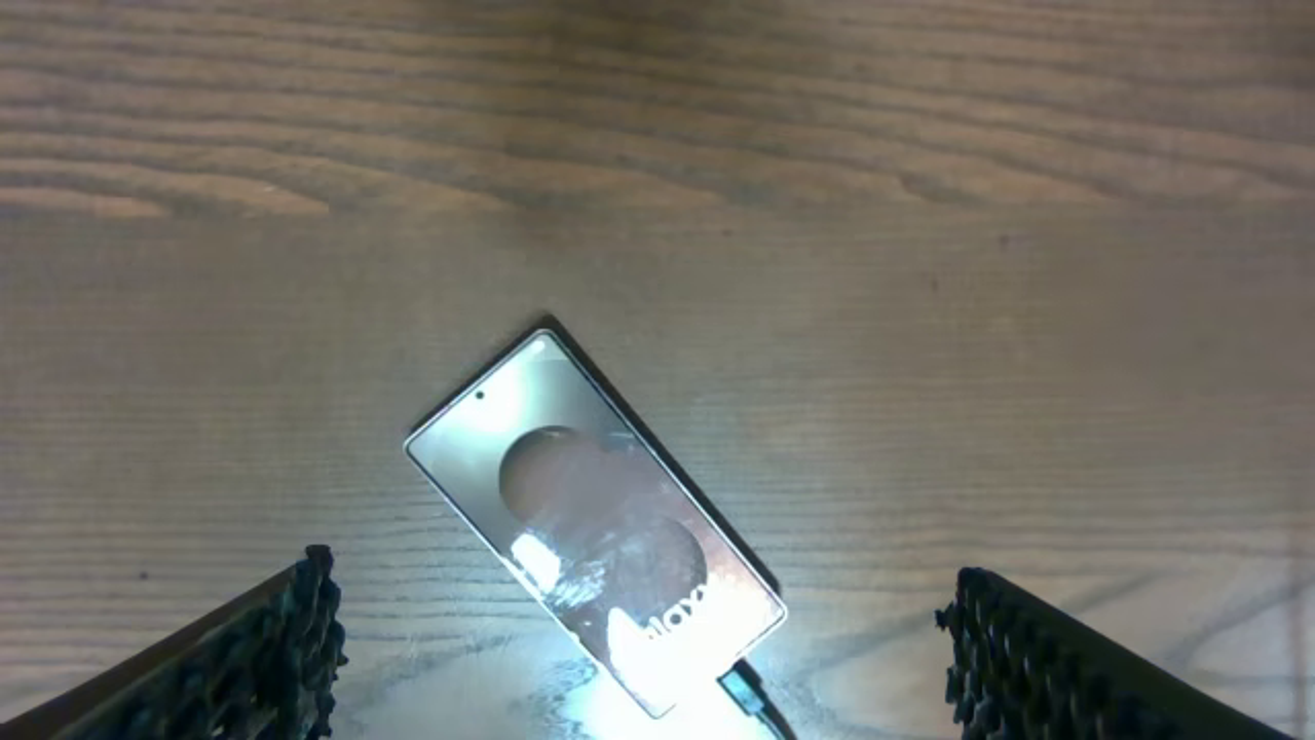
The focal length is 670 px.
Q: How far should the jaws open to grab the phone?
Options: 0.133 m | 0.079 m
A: 0.079 m
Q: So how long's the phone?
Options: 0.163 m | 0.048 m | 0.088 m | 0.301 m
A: 0.163 m
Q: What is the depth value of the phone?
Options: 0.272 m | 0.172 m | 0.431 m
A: 0.272 m
